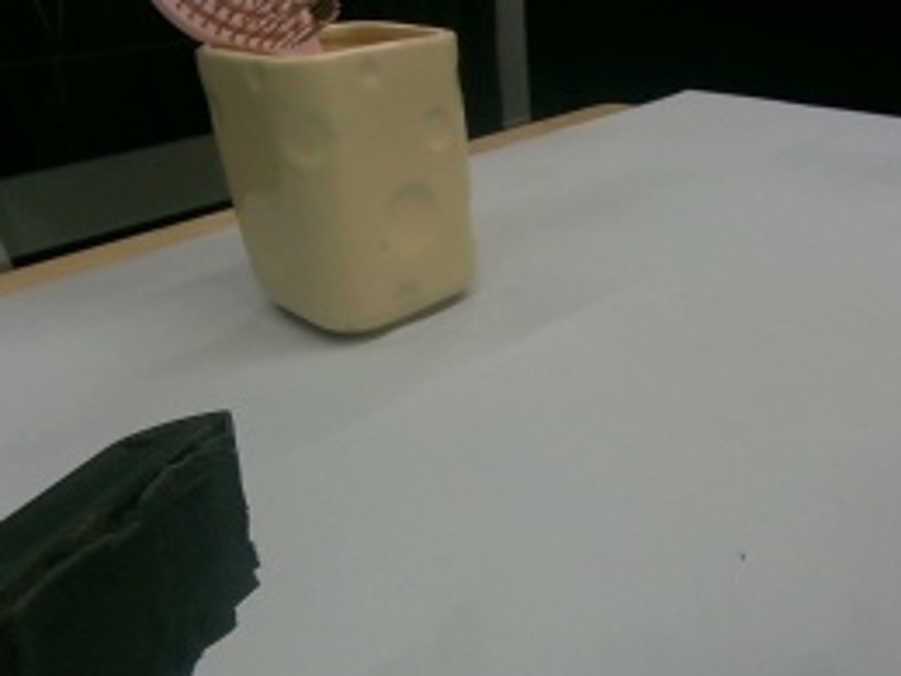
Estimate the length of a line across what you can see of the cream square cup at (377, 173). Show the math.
Actual size ≈ 9.8 cm
Opposite edges: (234, 197), (466, 159)
Apparent size = √((466 - 234)² + (197 - 159)²) = 235 px
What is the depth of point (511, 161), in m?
0.55
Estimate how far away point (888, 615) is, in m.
0.19
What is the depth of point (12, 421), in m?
0.28
